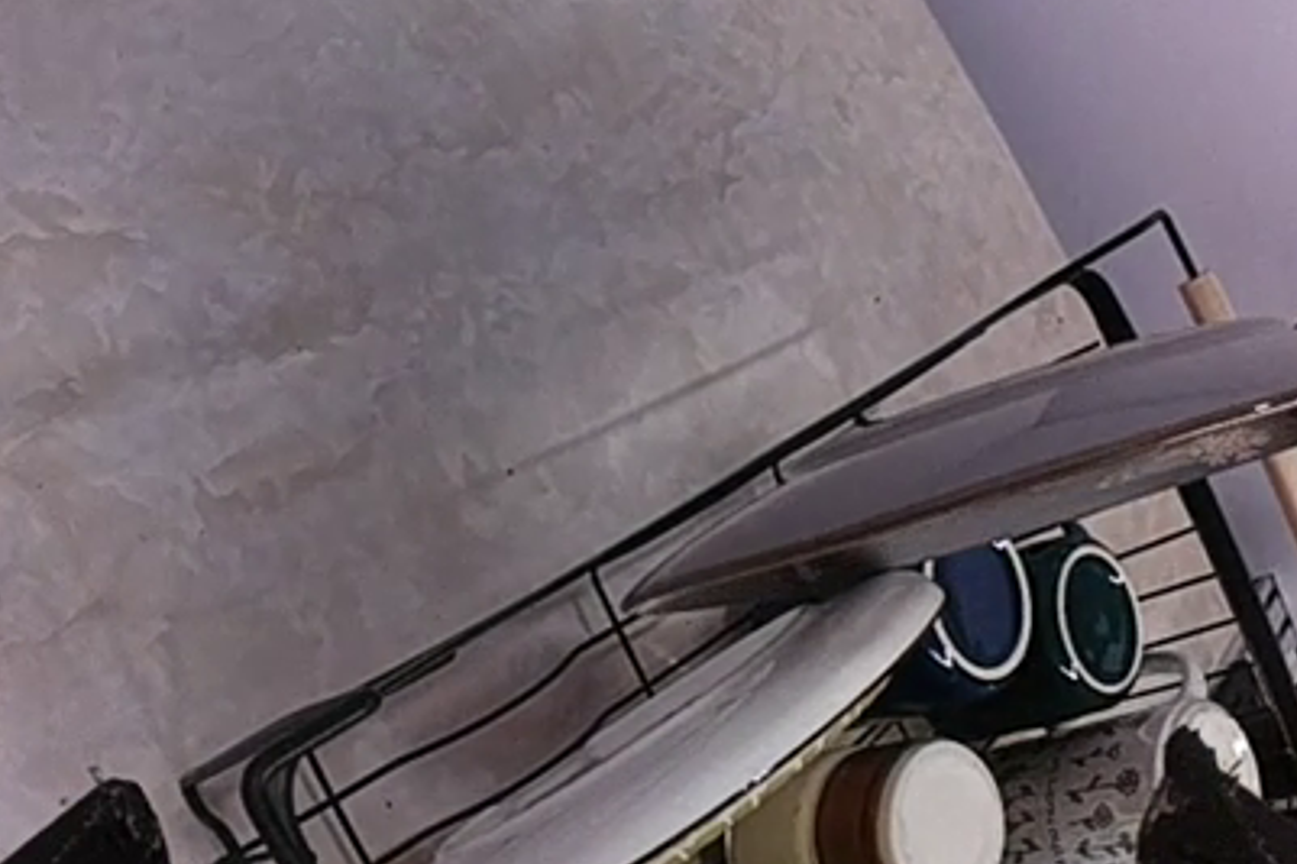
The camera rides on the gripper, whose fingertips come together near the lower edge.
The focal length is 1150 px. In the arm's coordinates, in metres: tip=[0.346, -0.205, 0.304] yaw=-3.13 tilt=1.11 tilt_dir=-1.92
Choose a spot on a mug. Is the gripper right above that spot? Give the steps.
Mug: at (1075, 794)
Where the gripper would land: (104, 852)
Error right in the picture ≈ 0.357 m
Error up in the picture ≈ 0.025 m
Picture right, in the arm's axes = (cos(yaw), sin(yaw)) = (cos(-3.13), sin(-3.13)) = (-1.000, -0.012)
Picture up, in the arm's axes = (-sin(yaw), cos(yaw)) = (0.012, -1.000)
Move = error right × picture right + error up × picture up = 0.357 × (-1.000, -0.012) + 0.025 × (0.012, -1.000) = (-0.357, -0.029) m
Target = tip + move = (0.346, -0.205) + (-0.357, -0.029) = (-0.011, -0.234) m
Distance to move = √((-0.357)² + (-0.029)²) = 0.358 m
Lined up (within 0.02 m)? 0.358 ≥ 0.02, so no
